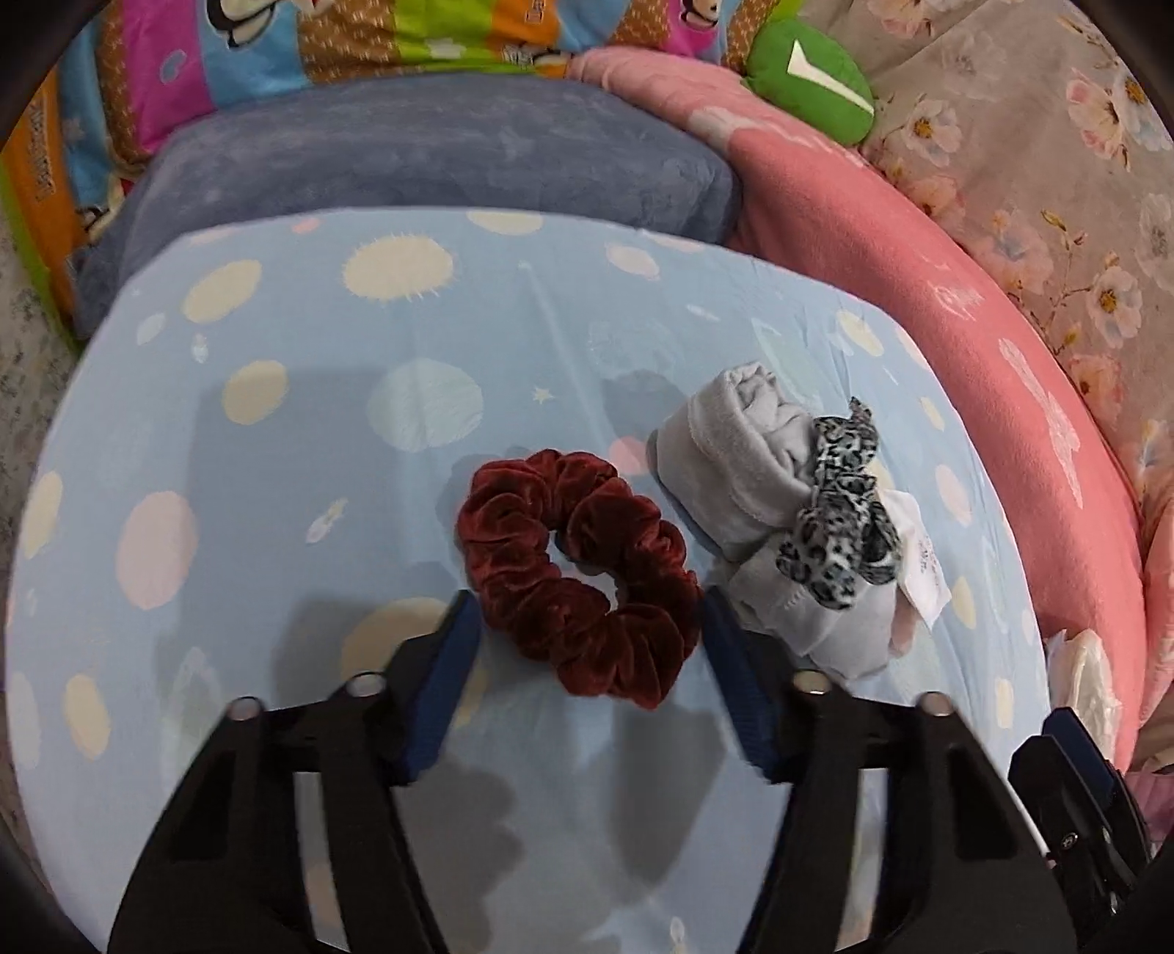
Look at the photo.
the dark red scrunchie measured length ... 8.4 cm
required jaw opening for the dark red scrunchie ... 5.9 cm
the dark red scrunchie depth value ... 11.9 cm
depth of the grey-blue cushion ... 36.0 cm
